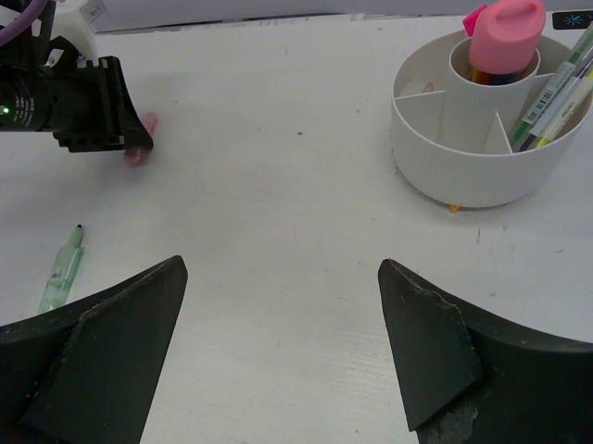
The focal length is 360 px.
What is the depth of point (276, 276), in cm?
35.4
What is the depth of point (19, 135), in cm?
56.9
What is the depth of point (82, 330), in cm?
7.9
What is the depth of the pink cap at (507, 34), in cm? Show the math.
Physical span ≈ 4.0 cm
Edges: (475, 27), (538, 42)
Span in the image = √((538 - 475)² + (42 - 27)²) = 65 px
Distance from the camera = focal length × physical span / span in the image = 360 × 4.0 / 65 = 22.2 cm
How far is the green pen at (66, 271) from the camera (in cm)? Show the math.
Physical span ≈ 2.6 cm
Edges: (53, 266), (75, 274)
Span in the image = √((75 - 53)² + (274 - 266)²) = 23 px
Distance from the camera = focal length × physical span / span in the image = 360 × 2.6 / 23 = 40.7 cm
